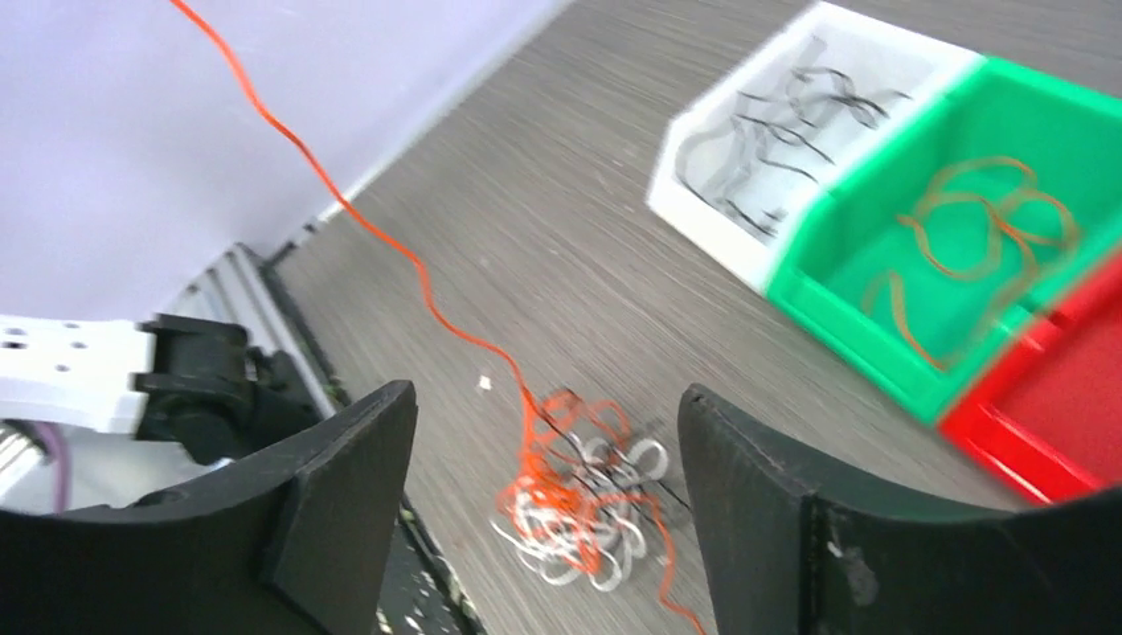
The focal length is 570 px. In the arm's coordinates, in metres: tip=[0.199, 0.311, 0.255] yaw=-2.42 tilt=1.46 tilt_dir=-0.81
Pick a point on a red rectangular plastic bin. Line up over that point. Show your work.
Red rectangular plastic bin: at (1057, 426)
Where the gripper would land: (699, 562)
Offset right in the picture ≈ 0.197 m
Offset up in the picture ≈ 0.051 m
Picture right, in the arm's axes = (cos(yaw), sin(yaw)) = (cos(-2.42), sin(-2.42)) = (-0.751, -0.661)
Picture up, in the arm's axes = (-sin(yaw), cos(yaw)) = (0.661, -0.751)
Move = offset right × picture right + offset up × picture up = 0.197 × (-0.751, -0.661) + 0.051 × (0.661, -0.751) = (-0.114, -0.169) m
Goal = tip + move = (0.199, 0.311) + (-0.114, -0.169) = (0.085, 0.142) m
Distance to move = √((-0.114)² + (-0.169)²) = 0.204 m
Lined up to begin with (within 0.02 m)? 0.204 ≥ 0.02, so no
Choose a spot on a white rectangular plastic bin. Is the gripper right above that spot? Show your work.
White rectangular plastic bin: at (745, 199)
Where the gripper would land: (699, 562)
Offset right in the picture ≈ 0.075 m
Offset up in the picture ≈ 0.253 m
Picture right, in the arm's axes = (cos(yaw), sin(yaw)) = (cos(-2.42), sin(-2.42)) = (-0.751, -0.661)
Picture up, in the arm's axes = (-sin(yaw), cos(yaw)) = (0.661, -0.751)
Move = offset right × picture right + offset up × picture up = 0.075 × (-0.751, -0.661) + 0.253 × (0.661, -0.751) = (0.111, -0.240) m
Goal = tip + move = (0.199, 0.311) + (0.111, -0.240) = (0.310, 0.071) m
Distance to move = √(0.111² + (-0.240)²) = 0.264 m
Lined up (within 0.02 m)? 0.264 ≥ 0.02, so no
